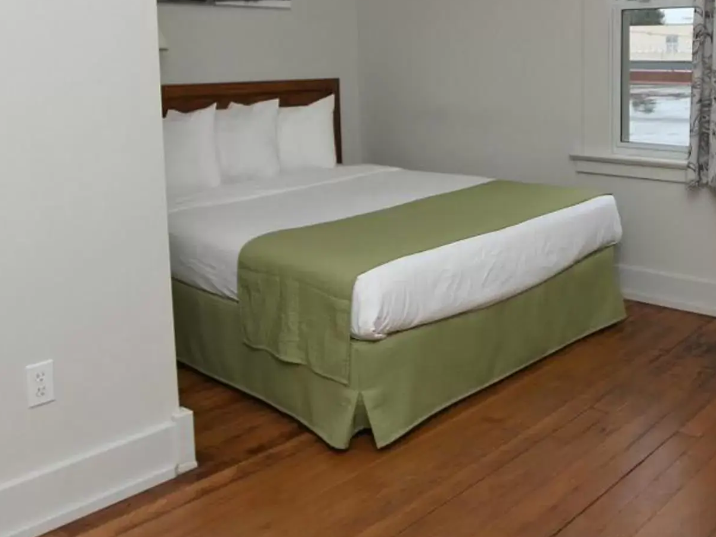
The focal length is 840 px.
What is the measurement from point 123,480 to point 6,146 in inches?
37.8

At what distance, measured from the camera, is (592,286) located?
3347 millimetres

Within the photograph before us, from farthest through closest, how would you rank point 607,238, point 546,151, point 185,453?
point 546,151, point 607,238, point 185,453

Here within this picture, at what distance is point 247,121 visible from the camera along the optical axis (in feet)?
13.4

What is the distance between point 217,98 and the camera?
4.17m

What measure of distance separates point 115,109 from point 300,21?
2371mm

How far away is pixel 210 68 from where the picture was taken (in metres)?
4.17

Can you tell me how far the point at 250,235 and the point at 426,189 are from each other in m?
0.97

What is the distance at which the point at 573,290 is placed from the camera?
128 inches

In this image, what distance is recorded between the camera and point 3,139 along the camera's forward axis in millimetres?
2159

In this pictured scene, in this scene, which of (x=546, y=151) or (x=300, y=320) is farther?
(x=546, y=151)

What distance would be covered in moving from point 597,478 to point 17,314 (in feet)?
5.13

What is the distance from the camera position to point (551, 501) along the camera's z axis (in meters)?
2.30

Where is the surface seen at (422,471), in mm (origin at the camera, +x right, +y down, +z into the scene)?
(200, 566, 2521)

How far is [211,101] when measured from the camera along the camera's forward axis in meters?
4.15

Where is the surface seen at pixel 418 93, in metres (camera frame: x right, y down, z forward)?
(0.33, -0.95, 4.51)

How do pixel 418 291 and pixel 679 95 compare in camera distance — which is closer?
pixel 418 291

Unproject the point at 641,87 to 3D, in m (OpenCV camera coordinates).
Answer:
(1.29, -0.82, 3.63)

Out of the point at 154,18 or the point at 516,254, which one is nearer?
the point at 154,18

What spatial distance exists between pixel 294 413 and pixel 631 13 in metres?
2.24

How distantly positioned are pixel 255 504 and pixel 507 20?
2.57m

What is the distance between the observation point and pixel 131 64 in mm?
2316

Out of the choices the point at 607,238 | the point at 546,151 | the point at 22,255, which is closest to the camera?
the point at 22,255
